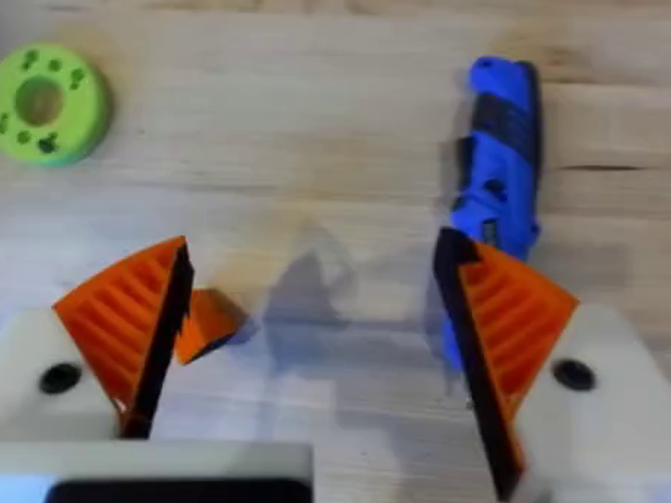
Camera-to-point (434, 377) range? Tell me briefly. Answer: Point (434, 377) has a depth from the camera of 0.380 m.
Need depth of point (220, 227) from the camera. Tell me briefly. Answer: Relative to the camera, point (220, 227) sits at a depth of 0.391 m.
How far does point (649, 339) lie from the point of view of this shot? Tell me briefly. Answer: In this image, the depth of point (649, 339) is roughly 0.381 m.
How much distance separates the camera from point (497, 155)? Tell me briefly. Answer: The camera is separated from point (497, 155) by 0.355 m.
